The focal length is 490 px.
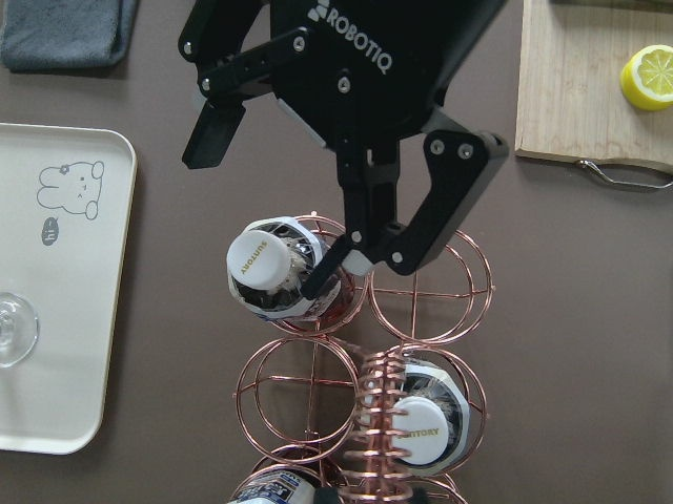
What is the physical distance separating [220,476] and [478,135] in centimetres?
40.6

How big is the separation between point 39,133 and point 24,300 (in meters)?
0.167

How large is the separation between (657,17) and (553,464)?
45.6 cm

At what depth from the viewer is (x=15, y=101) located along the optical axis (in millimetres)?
497

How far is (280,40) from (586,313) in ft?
1.345

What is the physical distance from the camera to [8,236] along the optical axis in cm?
47.5

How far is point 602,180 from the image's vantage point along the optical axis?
1.589ft

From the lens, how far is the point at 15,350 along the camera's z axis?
45.7cm

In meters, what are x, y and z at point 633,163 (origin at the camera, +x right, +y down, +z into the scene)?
(0.290, -0.090, 0.478)

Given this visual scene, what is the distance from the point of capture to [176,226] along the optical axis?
0.478 metres

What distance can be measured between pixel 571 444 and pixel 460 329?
144 mm

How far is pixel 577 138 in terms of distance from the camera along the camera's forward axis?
1.560 feet

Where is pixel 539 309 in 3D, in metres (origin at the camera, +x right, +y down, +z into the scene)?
(0.193, 0.052, 0.466)

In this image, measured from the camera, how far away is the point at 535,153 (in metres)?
0.478

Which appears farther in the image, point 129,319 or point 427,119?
point 129,319

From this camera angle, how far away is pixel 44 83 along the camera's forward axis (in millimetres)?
500

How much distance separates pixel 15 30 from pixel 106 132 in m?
0.151

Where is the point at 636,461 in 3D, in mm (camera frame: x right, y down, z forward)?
(275, 190, 446)

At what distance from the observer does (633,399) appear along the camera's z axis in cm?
45.4

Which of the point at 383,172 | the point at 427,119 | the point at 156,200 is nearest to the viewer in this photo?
the point at 427,119

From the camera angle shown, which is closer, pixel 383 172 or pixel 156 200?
pixel 383 172

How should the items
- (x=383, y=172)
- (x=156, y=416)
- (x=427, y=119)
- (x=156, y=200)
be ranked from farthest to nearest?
(x=156, y=200)
(x=156, y=416)
(x=383, y=172)
(x=427, y=119)

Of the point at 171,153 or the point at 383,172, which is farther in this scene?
the point at 171,153
